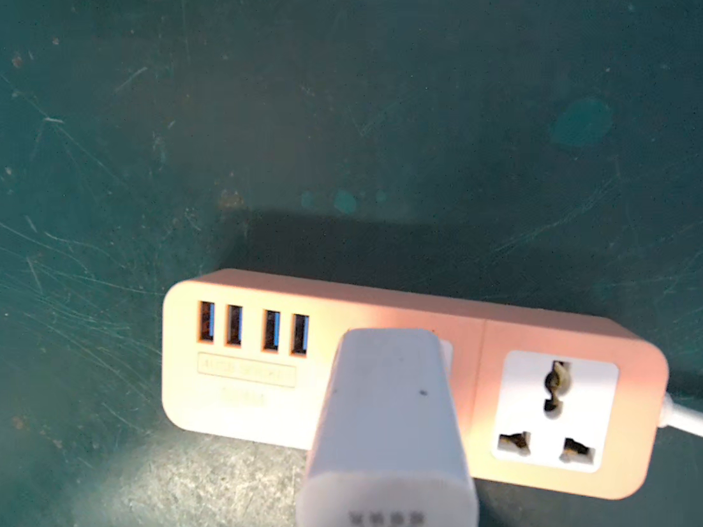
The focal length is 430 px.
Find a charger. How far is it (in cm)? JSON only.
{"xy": [387, 502], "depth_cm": 6.7}
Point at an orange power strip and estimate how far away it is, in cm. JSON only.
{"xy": [256, 329], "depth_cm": 13.7}
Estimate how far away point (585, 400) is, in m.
0.13
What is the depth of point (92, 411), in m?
0.18
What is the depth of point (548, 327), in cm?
12.8
